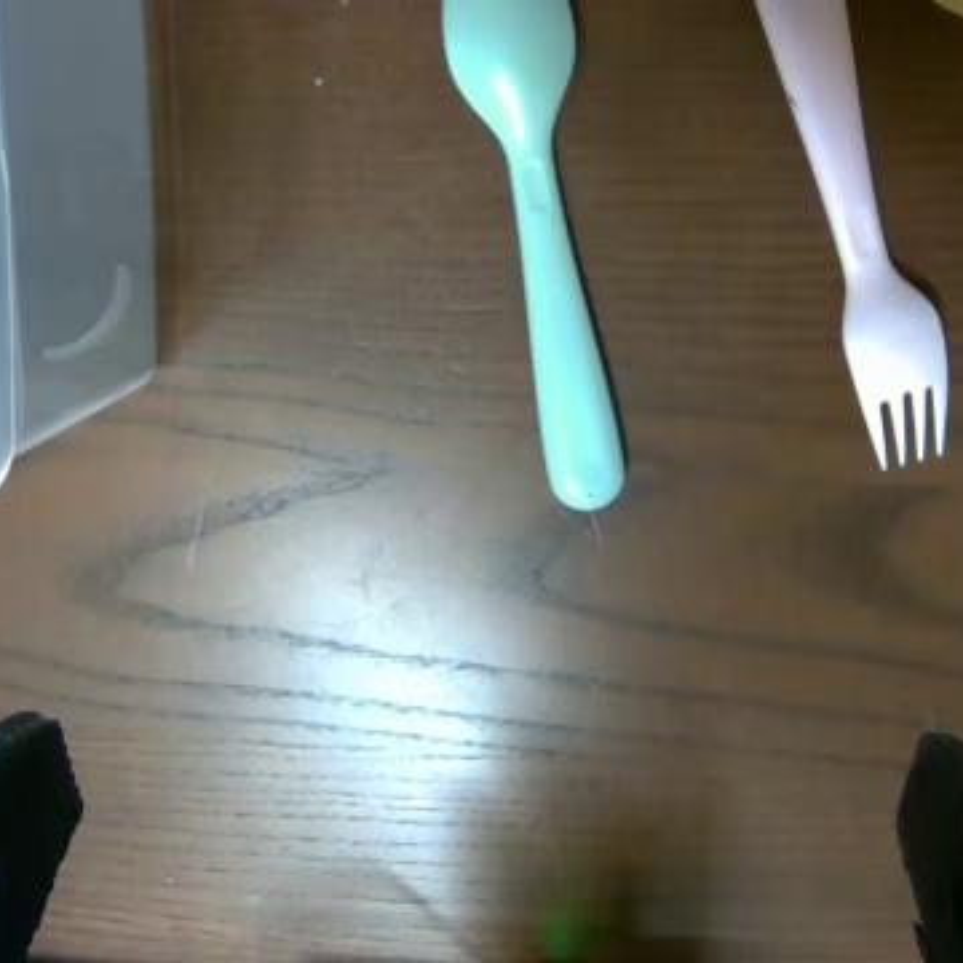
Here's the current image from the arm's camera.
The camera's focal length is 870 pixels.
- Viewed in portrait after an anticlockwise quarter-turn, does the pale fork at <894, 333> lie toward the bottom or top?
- top
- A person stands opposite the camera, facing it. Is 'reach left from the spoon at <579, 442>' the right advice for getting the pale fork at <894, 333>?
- yes
